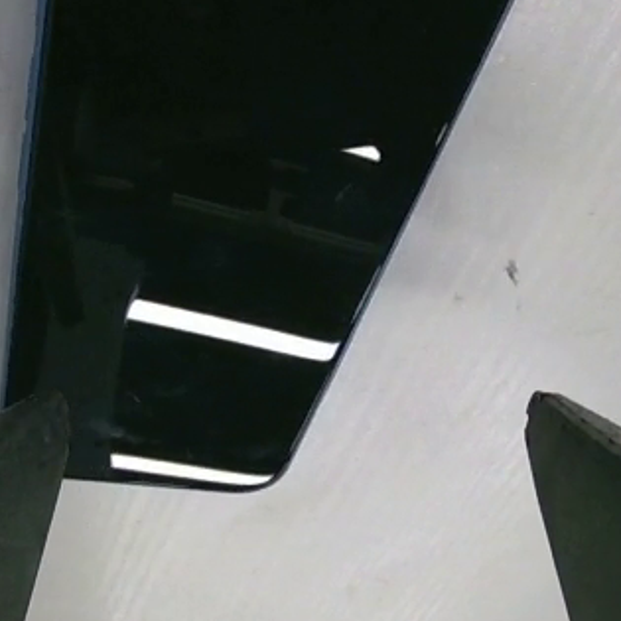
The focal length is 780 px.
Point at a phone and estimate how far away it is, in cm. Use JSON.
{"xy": [275, 10], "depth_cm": 12.3}
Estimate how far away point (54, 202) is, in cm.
14.1
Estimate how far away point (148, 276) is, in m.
0.156
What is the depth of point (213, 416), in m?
0.188
